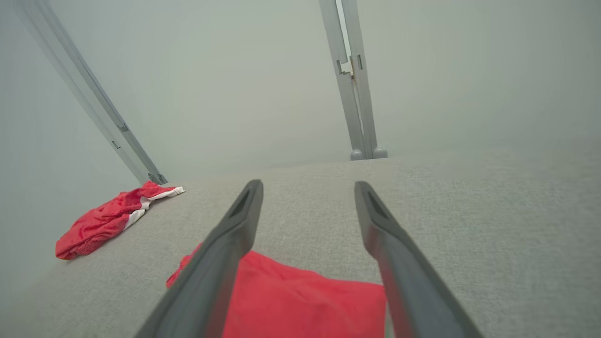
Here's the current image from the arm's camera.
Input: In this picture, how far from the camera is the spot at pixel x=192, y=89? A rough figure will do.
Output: 32in
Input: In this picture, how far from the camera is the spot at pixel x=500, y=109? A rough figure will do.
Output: 21in
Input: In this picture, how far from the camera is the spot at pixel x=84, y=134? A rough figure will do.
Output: 33in
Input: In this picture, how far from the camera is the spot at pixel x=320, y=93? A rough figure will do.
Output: 26in
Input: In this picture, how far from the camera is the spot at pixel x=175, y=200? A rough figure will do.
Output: 19in
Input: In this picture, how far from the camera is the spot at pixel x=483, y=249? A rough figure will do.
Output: 8in
